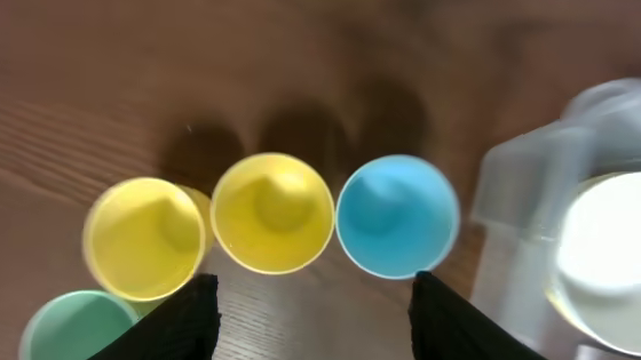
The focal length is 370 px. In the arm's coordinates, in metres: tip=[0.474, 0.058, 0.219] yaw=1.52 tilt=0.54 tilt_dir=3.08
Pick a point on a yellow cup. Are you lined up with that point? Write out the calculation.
Yellow cup: at (271, 198)
Spot straight below the gripper: (302, 222)
Gap right in the image: about -0.027 m
Gap up in the image: about 0.021 m
Image right, in the arm's axes = (cos(yaw), sin(yaw)) = (cos(1.52), sin(1.52)) = (0.051, 0.999)
Image up, in the arm's axes = (-sin(yaw), cos(yaw)) = (-0.999, 0.051)
Move = gap right * image right + gap up * image up = -0.027 * (0.051, 0.999) + 0.021 * (-0.999, 0.051) = (-0.022, -0.026) m
New position = tip + move = (0.474, 0.058) + (-0.022, -0.026) = (0.452, 0.032) m
Length of the move = sqrt((-0.022)^2 + (-0.026)^2) = 0.034 m
Lined up (within 0.02 m)? 0.034 >= 0.02, so no
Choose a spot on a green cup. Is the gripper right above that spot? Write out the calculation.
Green cup: at (80, 321)
Spot straight below the gripper: (302, 222)
Gap right in the image: about -0.159 m
Gap up in the image: about -0.068 m
Image right, in the arm's axes = (cos(yaw), sin(yaw)) = (cos(1.52), sin(1.52)) = (0.051, 0.999)
Image up, in the arm's axes = (-sin(yaw), cos(yaw)) = (-0.999, 0.051)
Move = gap right * image right + gap up * image up = -0.159 * (0.051, 0.999) + (-0.068) * (-0.999, 0.051) = (0.060, -0.162) m
New position = tip + move = (0.474, 0.058) + (0.060, -0.162) = (0.534, -0.104) m
Length of the move = sqrt(0.060^2 + (-0.162)^2) = 0.173 m
Lined up (within 0.02 m)? 0.173 >= 0.02, so no
